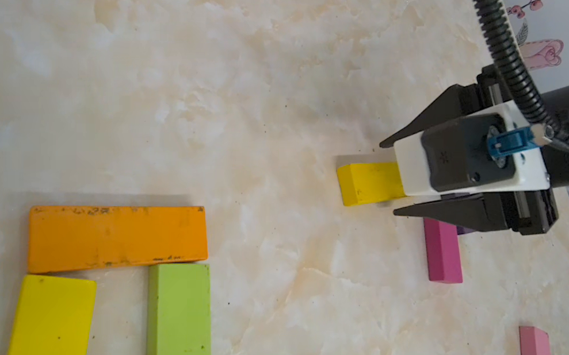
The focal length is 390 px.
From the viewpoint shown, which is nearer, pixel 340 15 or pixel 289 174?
pixel 289 174

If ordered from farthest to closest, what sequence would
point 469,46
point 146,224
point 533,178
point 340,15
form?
1. point 469,46
2. point 340,15
3. point 533,178
4. point 146,224

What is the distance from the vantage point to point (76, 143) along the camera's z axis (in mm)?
196

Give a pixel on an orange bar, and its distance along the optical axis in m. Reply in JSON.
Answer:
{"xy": [117, 238], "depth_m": 0.185}

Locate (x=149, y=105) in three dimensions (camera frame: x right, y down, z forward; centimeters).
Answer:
(-8.2, -4.0, 22.7)

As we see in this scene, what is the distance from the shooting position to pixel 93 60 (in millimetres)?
212

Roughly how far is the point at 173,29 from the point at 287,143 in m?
0.109

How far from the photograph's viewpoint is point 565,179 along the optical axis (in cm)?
23.7

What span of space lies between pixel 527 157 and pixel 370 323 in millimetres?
151

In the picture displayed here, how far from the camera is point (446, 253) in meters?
0.352

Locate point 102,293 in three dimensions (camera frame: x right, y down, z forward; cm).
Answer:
(-9.2, 5.4, 18.7)

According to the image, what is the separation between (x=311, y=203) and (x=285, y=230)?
0.107 feet

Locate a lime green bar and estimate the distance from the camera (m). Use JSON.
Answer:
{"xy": [179, 332], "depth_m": 0.192}

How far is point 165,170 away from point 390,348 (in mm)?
211

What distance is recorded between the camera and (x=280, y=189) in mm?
273

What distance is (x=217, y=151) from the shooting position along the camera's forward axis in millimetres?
249

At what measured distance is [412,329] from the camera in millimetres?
324

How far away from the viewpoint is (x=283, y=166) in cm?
28.0
